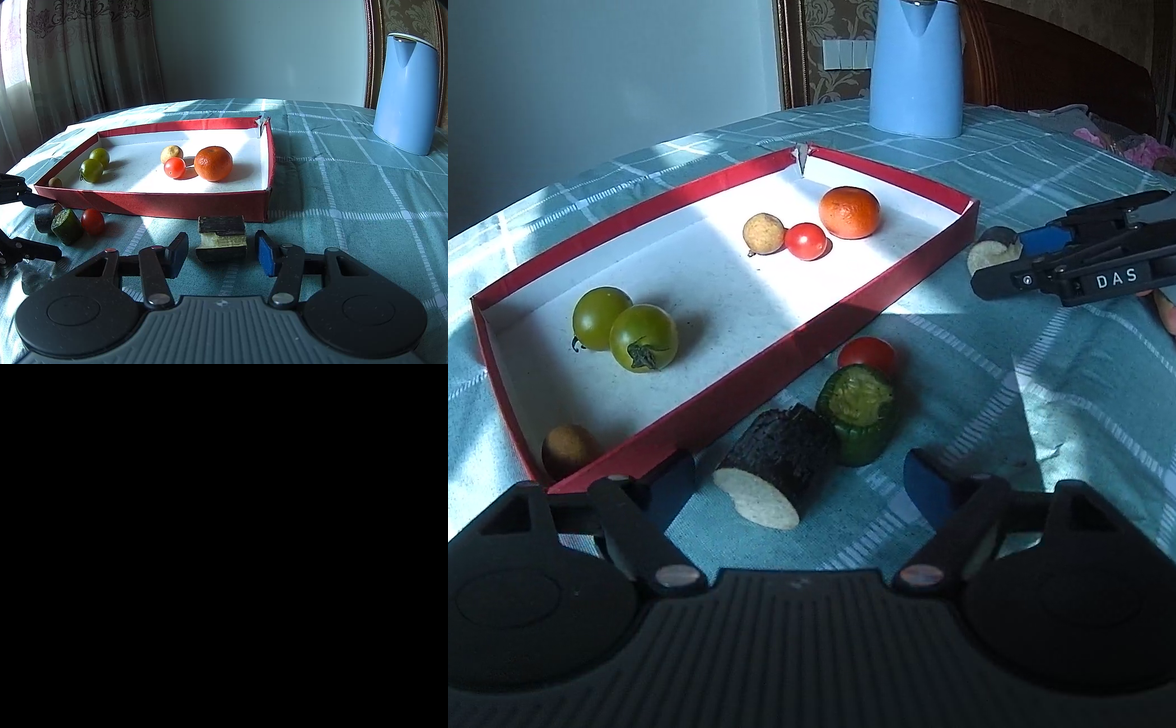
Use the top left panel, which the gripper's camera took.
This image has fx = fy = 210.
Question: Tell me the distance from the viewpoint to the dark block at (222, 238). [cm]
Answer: about 12.8cm

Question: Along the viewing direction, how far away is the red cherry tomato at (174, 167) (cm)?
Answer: about 24.3cm

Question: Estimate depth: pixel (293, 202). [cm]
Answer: about 20.1cm

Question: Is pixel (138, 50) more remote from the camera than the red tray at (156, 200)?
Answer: yes

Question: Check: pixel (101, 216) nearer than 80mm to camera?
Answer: no

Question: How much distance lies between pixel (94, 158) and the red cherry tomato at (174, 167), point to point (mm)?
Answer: about 139mm

